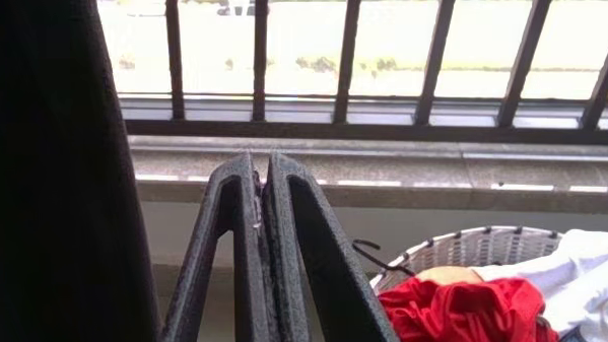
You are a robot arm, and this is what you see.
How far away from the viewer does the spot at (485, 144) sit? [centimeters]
Its depth is about 107.8 cm.
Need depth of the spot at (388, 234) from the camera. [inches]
Close to 42.5 in.
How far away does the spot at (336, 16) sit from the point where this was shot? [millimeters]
I'd say 975 mm.
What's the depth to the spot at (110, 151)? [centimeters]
The depth is 34.1 cm.
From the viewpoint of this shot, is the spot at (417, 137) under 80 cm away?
no
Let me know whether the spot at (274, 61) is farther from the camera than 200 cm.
no
